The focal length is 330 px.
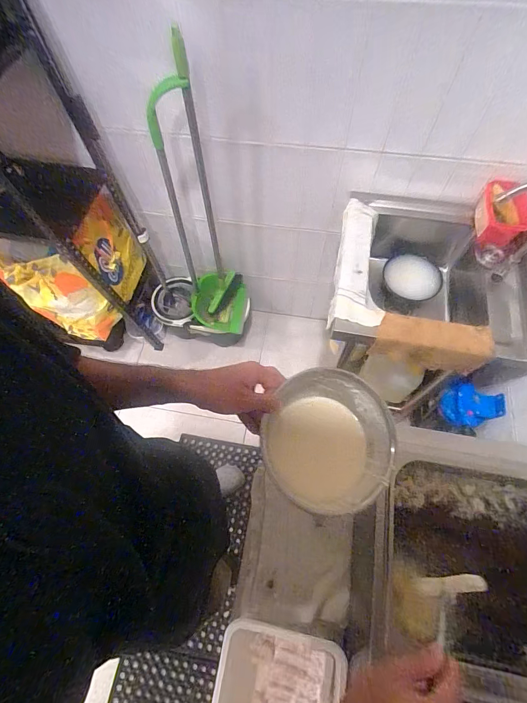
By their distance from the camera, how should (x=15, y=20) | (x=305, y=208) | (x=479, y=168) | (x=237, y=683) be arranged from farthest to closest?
(x=305, y=208) > (x=479, y=168) > (x=15, y=20) > (x=237, y=683)

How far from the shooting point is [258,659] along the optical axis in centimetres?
56.2

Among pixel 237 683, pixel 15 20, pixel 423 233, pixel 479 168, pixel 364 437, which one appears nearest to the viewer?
pixel 364 437

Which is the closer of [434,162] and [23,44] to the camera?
[23,44]

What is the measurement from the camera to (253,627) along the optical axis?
0.56 meters

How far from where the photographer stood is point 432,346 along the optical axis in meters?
0.82

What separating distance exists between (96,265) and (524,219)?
1272mm

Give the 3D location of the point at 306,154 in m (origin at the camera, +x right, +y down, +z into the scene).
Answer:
(0.126, -0.581, 0.986)

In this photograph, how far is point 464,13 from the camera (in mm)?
717

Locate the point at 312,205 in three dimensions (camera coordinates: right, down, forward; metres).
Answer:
(0.169, -0.507, 1.161)

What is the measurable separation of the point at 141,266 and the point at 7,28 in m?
0.75

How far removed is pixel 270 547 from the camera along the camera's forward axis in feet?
2.09

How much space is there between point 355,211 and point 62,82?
2.757 ft

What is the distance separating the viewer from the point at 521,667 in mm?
443

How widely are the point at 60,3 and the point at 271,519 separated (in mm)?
1230

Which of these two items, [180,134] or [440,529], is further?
[180,134]

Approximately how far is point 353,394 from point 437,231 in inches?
30.88

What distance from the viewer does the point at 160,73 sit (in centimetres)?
77.7

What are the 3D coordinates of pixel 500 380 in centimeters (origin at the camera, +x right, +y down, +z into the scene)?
(70.3, 8.6, 98.9)

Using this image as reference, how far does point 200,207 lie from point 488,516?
46.56 inches

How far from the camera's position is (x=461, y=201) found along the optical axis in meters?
0.99

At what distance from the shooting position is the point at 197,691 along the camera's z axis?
0.55 meters

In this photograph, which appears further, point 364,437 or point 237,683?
point 237,683
